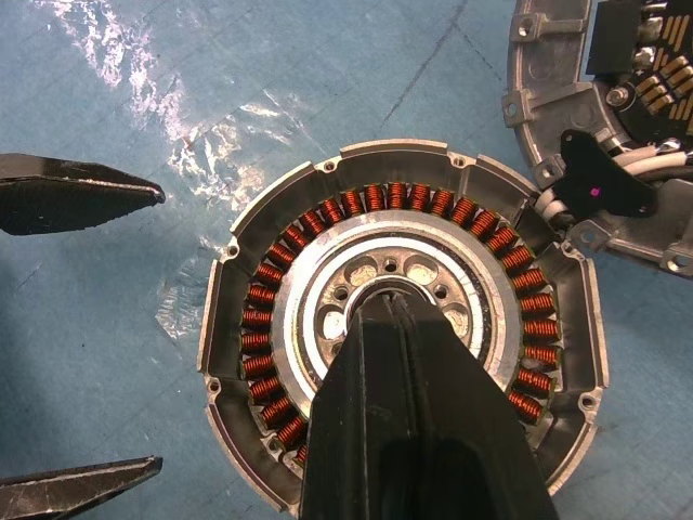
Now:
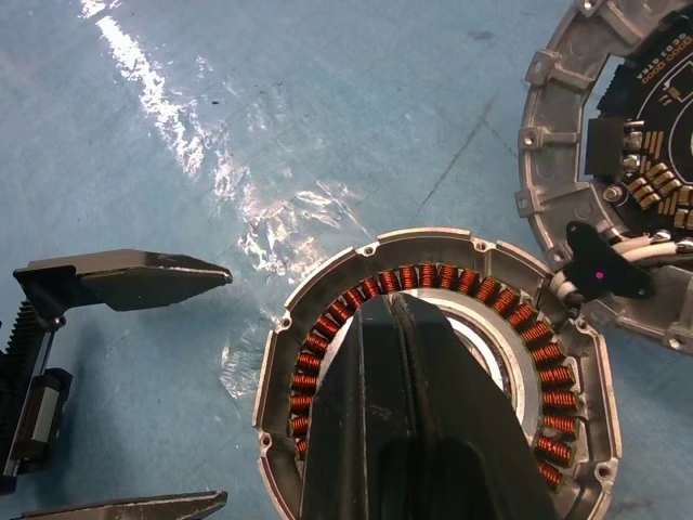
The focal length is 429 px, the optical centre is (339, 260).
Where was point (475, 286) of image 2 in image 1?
[450, 208]
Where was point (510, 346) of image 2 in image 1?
[490, 273]
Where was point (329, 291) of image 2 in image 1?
[282, 216]
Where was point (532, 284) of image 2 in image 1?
[511, 205]
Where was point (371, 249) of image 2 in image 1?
[332, 165]
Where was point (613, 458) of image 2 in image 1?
[598, 388]
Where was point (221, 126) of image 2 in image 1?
[143, 19]
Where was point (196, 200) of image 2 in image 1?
[116, 110]
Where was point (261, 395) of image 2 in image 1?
[206, 336]
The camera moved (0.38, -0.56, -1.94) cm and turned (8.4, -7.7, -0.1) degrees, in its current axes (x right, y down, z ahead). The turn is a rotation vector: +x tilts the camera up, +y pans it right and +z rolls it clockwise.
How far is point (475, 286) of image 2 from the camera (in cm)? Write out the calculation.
Same point in image 1: (450, 208)
Lens distortion: small
Corrected for the turn = (450, 208) rotated by (-8.4, 7.7, 0.1) degrees = (513, 271)
Disparity in x = 513 - 475 = 38 px
Pixels from centre = 513 - 339 = 174 px
Depth = (focal length · move right - pixels from centre · move ahead) / disparity = (429 · 0.38 - 174 · (-1.94)) / 38 = (163.02 - (-337.56)) / 38 = 500.58 / 38 = 13.2 cm
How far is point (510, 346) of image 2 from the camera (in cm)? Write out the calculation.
Same point in image 1: (490, 273)
Lens distortion: small
Corrected for the turn = (490, 273) rotated by (-8.4, 7.7, 0.1) degrees = (562, 340)
Disparity in x = 562 - 510 = 52 px
Pixels from centre = 562 - 339 = 223 px
Depth = (focal length · move right - pixels from centre · move ahead) / disparity = (429 · 0.38 - 223 · (-1.94)) / 52 = (163.02 - (-432.62)) / 52 = 595.64 / 52 = 11.5 cm
